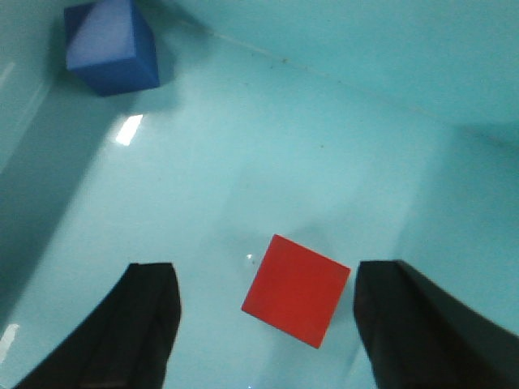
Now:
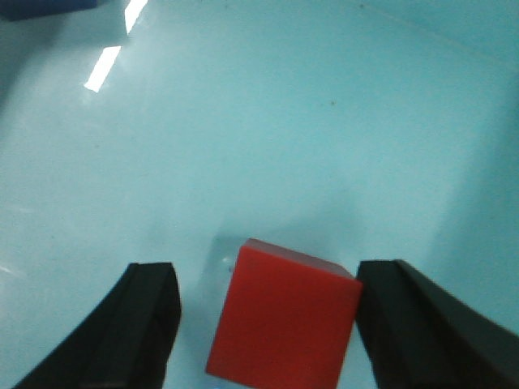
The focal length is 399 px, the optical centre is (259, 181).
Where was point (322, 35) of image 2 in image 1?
[313, 101]
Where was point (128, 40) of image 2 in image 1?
[180, 108]
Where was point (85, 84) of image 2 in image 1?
[151, 137]
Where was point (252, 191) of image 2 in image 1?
[267, 209]
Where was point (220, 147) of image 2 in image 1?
[244, 179]
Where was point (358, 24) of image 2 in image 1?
[338, 93]
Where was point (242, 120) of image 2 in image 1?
[260, 160]
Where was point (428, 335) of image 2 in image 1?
on the gripper
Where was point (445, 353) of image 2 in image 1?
on the gripper
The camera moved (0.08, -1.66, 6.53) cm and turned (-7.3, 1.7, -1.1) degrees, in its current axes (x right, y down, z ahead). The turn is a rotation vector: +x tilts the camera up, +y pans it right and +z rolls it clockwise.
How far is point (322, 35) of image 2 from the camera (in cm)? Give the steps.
In image 1: (313, 101)
Lens distortion: small
Without the rotation = (313, 101) rotated by (7.3, -1.7, 1.1) degrees = (305, 48)
Parallax in x = 305 − 322 = -17 px
Pixels from centre = 305 − 259 = 46 px
Depth = (focal length × move right − pixels from centre × move ahead) / parallax = (399 × 0.08 − 46 × 6.53) / (-17) = (31.92 − 300.38) / (-17) = -268.46 / (-17) = 15.8 cm
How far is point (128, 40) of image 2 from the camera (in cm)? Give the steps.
In image 1: (180, 108)
Lens distortion: small
Without the rotation = (180, 108) rotated by (7.3, -1.7, 1.1) degrees = (167, 52)
Parallax in x = 167 − 128 = 39 px
Pixels from centre = 167 − 259 = -92 px
Depth = (focal length × move right − pixels from centre × move ahead) / parallax = (399 × 0.08 − (-92) × 6.53) / 39 = (31.92 − (-600.76)) / 39 = 632.68 / 39 = 16.2 cm
